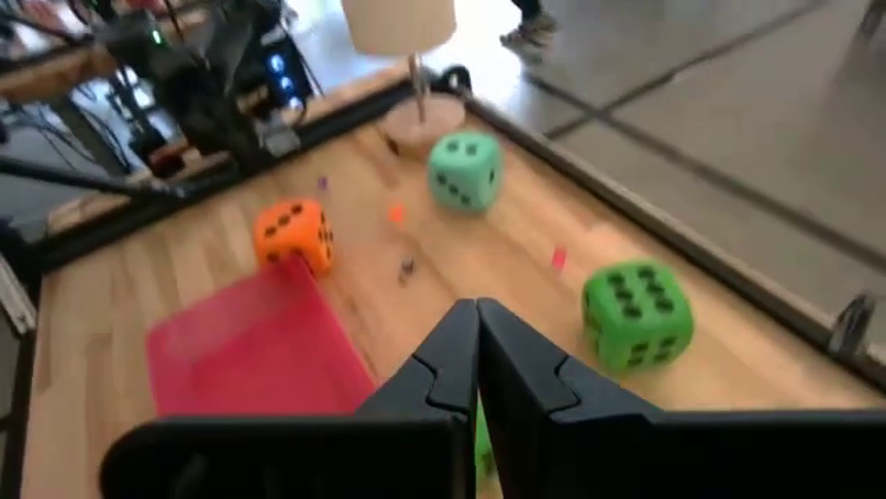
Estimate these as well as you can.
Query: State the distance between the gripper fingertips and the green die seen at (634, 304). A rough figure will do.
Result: 33 cm.
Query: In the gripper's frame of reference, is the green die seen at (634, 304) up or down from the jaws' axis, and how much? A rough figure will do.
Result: Down: 13 cm.
